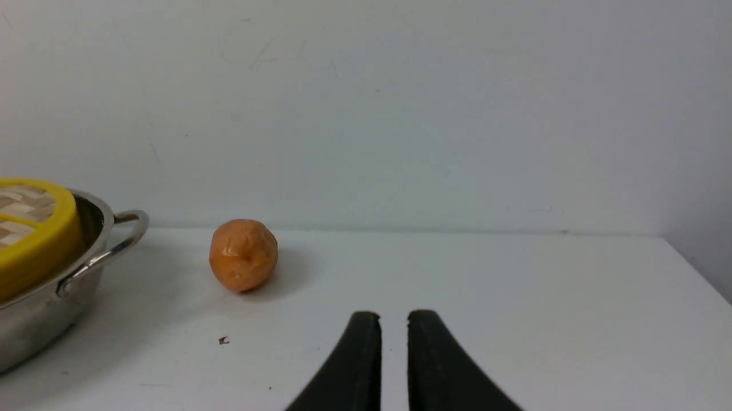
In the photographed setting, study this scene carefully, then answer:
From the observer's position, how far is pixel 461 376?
0.09 metres

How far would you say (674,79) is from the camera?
1.597 ft

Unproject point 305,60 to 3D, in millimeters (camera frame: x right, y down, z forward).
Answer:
(-69, -149, 502)

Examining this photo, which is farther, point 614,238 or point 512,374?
point 614,238

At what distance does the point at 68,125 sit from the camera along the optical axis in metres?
0.56

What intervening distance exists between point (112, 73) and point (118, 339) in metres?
0.27

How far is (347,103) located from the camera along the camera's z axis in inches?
20.41

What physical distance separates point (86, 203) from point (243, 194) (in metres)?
0.16

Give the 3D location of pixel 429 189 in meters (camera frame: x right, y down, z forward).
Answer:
(0.057, -0.027, 0.557)

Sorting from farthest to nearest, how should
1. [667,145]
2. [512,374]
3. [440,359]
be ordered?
[667,145] > [512,374] > [440,359]

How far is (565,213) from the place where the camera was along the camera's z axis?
0.56 m

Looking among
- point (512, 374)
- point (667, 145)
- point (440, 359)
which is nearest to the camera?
point (440, 359)

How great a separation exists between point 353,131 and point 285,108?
0.07m

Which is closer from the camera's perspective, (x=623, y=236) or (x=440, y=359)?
(x=440, y=359)

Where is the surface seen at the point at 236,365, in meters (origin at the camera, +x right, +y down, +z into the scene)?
(-0.105, 0.112, 0.388)

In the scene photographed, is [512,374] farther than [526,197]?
No

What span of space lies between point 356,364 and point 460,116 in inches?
17.78

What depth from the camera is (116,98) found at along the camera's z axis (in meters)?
0.54

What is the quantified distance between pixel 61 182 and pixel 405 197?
0.39 meters

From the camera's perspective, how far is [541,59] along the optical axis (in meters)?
0.48

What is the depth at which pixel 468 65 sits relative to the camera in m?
0.49

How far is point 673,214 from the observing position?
553 millimetres

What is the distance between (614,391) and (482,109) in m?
0.28
